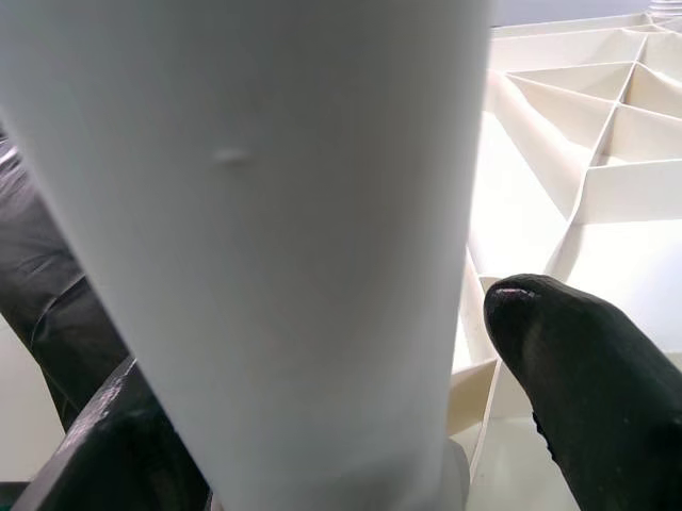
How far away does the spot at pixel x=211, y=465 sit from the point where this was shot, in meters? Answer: 0.064 m
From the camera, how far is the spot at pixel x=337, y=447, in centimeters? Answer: 5.9 cm
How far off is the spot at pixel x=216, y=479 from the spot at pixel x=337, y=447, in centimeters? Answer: 2.0 cm
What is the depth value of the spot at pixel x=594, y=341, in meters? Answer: 0.068 m
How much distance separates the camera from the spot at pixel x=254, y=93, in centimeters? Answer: 4.5 cm
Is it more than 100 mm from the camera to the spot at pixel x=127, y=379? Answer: No
